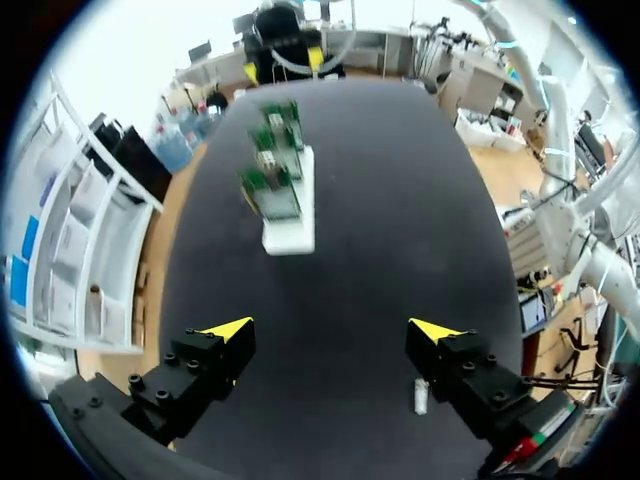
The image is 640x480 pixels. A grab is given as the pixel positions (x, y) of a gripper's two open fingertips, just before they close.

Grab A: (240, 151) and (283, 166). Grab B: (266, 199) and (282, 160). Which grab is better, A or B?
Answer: B

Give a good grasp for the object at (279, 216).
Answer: [[233, 191], [304, 176]]

